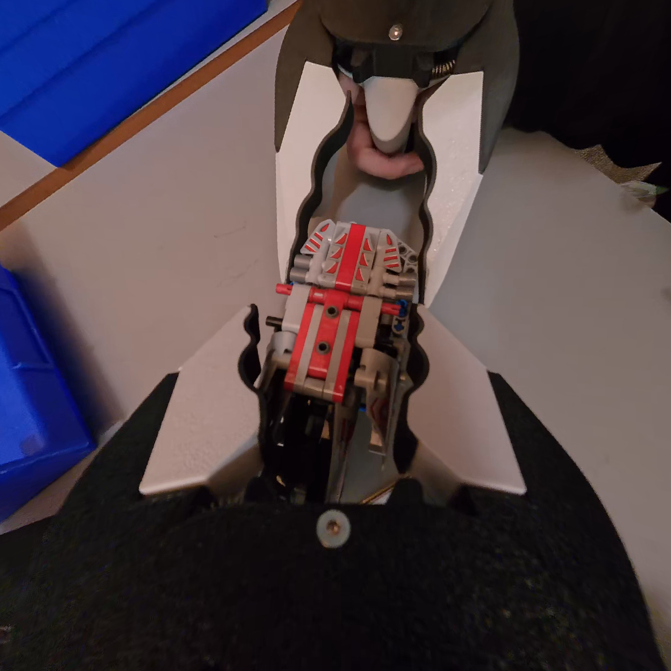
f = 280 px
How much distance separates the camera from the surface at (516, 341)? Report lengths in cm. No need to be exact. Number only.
20
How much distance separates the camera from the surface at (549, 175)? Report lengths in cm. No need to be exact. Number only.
22
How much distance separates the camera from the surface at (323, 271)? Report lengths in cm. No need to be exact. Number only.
14
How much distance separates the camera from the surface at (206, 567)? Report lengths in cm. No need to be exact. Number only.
5
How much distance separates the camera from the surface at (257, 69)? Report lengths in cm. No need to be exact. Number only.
27
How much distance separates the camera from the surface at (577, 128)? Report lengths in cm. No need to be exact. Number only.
22
